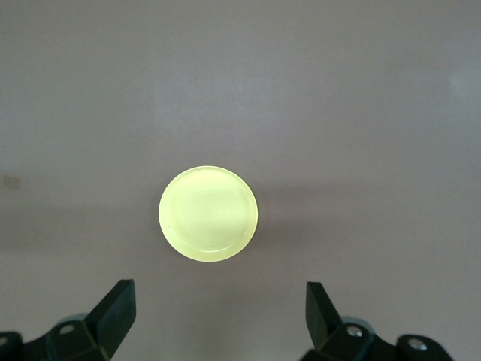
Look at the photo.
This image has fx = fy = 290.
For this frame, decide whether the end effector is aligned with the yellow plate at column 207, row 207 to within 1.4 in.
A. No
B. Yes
A
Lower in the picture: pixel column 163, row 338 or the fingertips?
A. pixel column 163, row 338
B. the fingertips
A
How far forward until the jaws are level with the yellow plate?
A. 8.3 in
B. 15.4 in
B
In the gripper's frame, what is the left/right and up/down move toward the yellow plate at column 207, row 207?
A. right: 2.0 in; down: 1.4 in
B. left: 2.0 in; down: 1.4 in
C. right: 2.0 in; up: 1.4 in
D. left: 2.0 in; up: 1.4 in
B
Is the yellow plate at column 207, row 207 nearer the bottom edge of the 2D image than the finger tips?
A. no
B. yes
A
